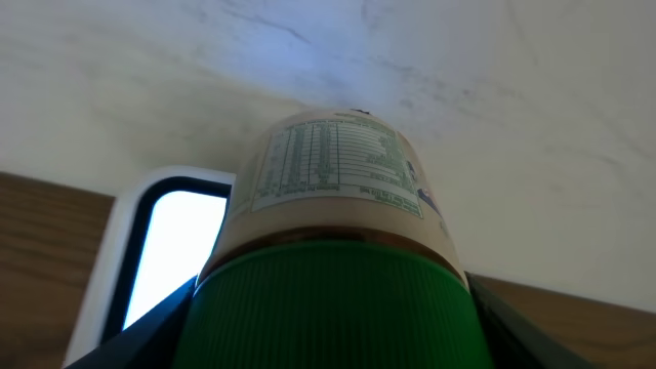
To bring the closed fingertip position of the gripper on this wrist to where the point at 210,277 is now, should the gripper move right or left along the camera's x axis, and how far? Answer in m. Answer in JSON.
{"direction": "left", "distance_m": 0.024}

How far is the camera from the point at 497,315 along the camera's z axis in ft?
0.218

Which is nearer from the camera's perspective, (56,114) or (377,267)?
(377,267)

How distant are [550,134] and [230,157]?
192 millimetres

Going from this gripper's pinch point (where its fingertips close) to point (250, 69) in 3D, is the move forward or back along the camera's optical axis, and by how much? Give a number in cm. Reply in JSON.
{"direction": "forward", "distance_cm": 6.6}

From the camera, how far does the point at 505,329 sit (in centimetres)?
6.3

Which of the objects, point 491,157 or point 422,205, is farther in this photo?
point 491,157

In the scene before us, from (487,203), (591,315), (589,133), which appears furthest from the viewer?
(591,315)

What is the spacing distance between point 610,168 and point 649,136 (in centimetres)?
2.7

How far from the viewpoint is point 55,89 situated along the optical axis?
6.40 inches

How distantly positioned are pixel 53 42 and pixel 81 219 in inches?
3.98

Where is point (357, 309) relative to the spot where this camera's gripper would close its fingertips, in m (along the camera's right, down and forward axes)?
(0.006, -0.014, -0.040)

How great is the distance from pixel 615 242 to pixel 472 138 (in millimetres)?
202

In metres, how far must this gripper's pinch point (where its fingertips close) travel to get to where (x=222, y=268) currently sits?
0.038

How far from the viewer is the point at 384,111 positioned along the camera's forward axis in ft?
0.591

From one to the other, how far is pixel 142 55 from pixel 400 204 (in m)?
0.142

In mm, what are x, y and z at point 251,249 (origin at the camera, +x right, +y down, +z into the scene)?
(-15, 13, 67)

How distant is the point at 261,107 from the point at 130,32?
66mm

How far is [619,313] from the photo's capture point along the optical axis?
36.9cm

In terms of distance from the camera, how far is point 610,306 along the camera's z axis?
370mm

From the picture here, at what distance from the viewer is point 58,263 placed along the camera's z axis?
0.579 ft

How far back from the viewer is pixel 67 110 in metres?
0.171

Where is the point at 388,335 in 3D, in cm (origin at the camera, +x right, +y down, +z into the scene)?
(1.0, 2.4, 5.3)

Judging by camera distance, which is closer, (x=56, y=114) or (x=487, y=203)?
(x=56, y=114)

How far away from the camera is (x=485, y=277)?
31.3 centimetres

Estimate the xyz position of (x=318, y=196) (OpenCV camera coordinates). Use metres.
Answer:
(-0.001, 0.003, 0.074)

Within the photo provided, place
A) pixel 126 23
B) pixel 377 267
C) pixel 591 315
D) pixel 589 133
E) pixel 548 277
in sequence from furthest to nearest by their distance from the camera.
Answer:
pixel 591 315, pixel 548 277, pixel 589 133, pixel 126 23, pixel 377 267
